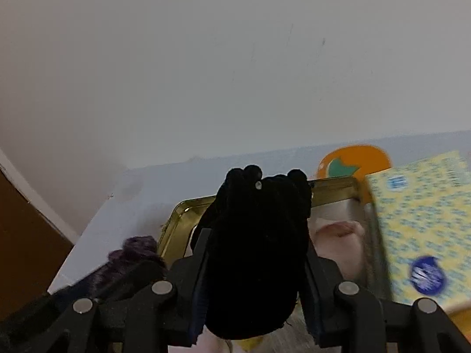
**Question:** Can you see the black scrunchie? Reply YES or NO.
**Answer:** YES.

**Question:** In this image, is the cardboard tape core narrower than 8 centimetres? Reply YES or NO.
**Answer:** Cardboard tape core not visible.

